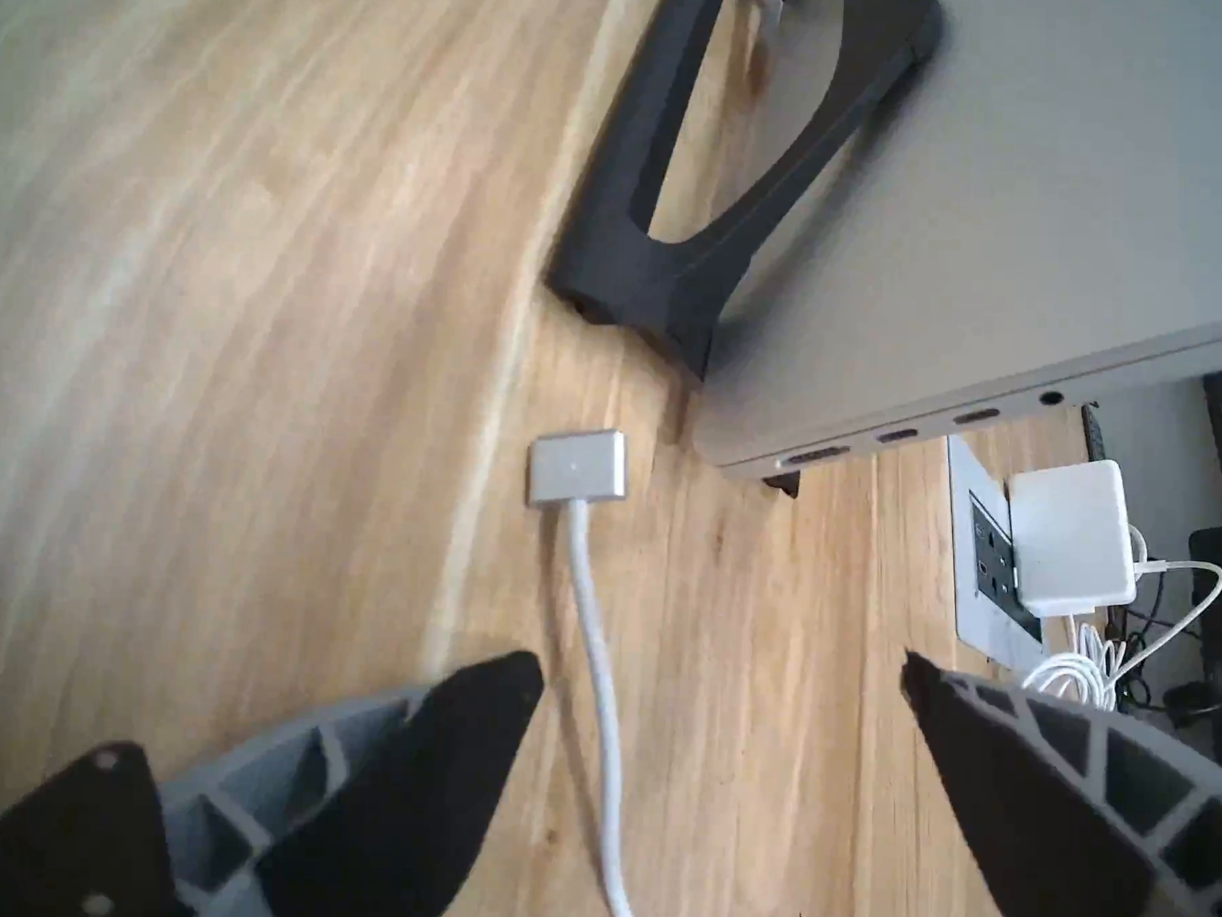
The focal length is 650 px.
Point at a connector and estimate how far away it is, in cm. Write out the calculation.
Position in the image: (579, 466)
Endpoints: (529, 472), (625, 463)
Size in pixels = sqrt((625 - 529)^2 + (472 - 463)^2) = 96 px
Real size ≈ 1.9 cm
Distance from the camera = focal length * real size / size in pixels = 650 * 1.9 / 96 = 12.9 cm
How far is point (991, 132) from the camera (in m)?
0.133
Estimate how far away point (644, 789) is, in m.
0.136
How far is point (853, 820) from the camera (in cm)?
20.6
